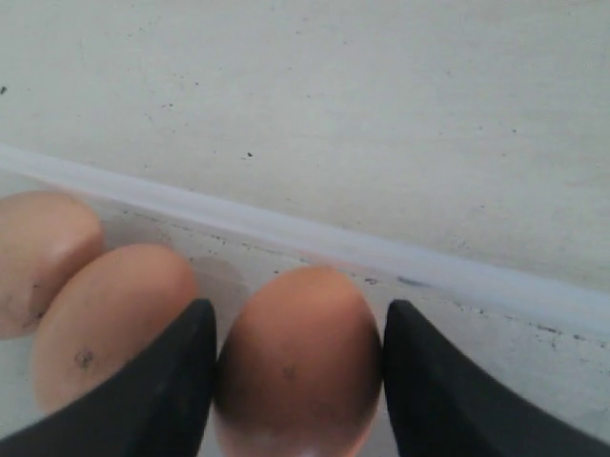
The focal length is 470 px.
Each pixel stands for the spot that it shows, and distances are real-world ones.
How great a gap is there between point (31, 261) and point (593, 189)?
164 millimetres

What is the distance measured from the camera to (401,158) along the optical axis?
155 mm

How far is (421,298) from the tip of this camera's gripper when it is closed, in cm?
4.4

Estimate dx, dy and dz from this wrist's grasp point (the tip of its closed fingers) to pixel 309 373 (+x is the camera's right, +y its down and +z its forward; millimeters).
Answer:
(2, 3, -20)

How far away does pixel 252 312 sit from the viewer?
11.2 cm

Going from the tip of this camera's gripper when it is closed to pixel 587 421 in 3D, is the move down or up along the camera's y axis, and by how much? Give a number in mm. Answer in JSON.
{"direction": "down", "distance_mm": 26}

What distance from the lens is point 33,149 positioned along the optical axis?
0.192 meters

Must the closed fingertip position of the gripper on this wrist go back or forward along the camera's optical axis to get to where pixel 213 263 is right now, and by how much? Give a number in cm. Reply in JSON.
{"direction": "forward", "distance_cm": 4.3}

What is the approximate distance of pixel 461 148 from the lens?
0.495ft

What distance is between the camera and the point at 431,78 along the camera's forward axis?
0.158m

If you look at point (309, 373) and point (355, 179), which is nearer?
point (309, 373)

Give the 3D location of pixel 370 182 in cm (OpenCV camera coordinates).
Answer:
(2.2, -0.9, 15.6)

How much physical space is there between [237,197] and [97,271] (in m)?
0.053

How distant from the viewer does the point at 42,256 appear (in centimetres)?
13.7

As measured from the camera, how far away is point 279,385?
10.0cm

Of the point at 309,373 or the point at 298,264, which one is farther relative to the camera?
the point at 298,264

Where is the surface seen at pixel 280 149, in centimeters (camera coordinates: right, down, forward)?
(-0.8, -2.1, 16.6)

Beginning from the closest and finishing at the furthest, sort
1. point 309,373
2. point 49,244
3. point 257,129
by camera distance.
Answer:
1. point 309,373
2. point 49,244
3. point 257,129

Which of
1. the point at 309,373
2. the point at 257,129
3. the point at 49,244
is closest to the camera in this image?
the point at 309,373

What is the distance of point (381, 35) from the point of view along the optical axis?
0.543 feet

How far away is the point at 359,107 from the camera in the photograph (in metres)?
0.162

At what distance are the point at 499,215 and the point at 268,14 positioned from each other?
0.111 metres

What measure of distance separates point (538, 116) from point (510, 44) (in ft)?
0.087

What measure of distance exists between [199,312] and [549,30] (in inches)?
5.44

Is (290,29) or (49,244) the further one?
(290,29)

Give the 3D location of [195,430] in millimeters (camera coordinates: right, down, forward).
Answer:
(-23, 47, 101)
